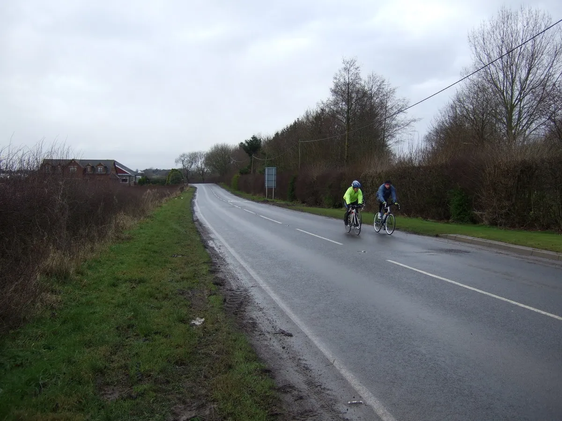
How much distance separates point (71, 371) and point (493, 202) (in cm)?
1749

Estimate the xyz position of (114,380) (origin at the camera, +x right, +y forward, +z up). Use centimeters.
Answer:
(-156, 395, -159)

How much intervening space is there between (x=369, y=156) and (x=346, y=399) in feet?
101

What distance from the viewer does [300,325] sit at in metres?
5.73

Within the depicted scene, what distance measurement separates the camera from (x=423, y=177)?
22.4 meters

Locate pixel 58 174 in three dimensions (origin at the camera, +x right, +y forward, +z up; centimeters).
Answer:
(-595, 1131, 97)

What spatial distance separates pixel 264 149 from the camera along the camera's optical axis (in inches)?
3029

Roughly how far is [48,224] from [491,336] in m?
8.78

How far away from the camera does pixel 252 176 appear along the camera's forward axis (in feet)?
243

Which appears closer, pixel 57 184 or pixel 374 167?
pixel 57 184

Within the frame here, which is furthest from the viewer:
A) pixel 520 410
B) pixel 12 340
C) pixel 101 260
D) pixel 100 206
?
pixel 100 206

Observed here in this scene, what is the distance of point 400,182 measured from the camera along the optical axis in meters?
24.8

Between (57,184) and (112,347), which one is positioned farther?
(57,184)

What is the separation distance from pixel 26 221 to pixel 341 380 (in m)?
6.70

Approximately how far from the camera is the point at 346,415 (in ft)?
11.4

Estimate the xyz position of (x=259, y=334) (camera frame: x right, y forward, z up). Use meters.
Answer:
(-0.28, 5.44, -1.59)

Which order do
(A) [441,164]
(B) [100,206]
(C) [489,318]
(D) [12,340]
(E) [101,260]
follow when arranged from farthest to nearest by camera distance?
(A) [441,164], (B) [100,206], (E) [101,260], (C) [489,318], (D) [12,340]

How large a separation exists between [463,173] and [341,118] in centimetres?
2380

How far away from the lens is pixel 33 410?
3328mm

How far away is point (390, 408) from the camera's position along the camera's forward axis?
3545mm

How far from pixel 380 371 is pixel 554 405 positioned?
4.84 ft

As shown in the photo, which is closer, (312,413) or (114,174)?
(312,413)

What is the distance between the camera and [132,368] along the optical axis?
4148 millimetres
